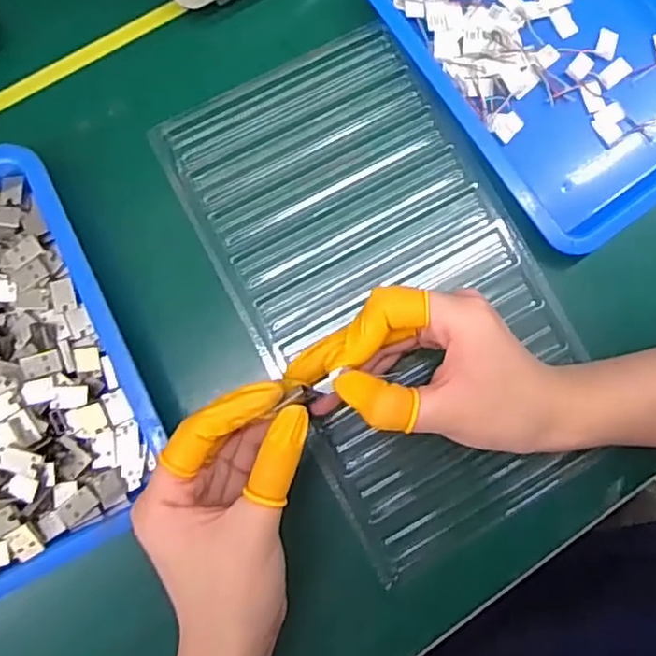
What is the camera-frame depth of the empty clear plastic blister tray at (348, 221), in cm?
37.4
